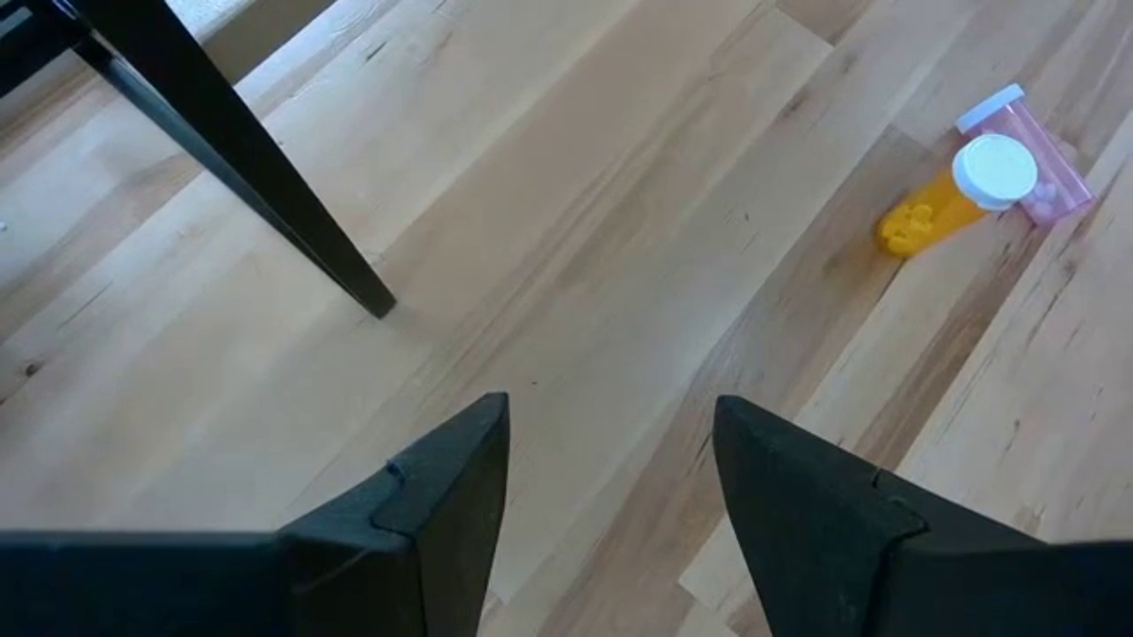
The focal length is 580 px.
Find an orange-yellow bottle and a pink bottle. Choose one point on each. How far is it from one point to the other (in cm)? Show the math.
Orange-yellow bottle: pixel (988, 179), depth ~ 20.3 cm
Pink bottle: pixel (1001, 115), depth ~ 26.1 cm
Difference across the image ~ 6.6 cm
Depth difference = 26.1 - 20.3 = 5.8 cm
Distance = sqrt(difference across the image**2 + depth difference**2) = sqrt(6.6**2 + 5.8**2) = 8.8 cm
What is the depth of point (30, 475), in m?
0.22
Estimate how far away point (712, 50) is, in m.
0.29
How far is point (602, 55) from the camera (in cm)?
28.3
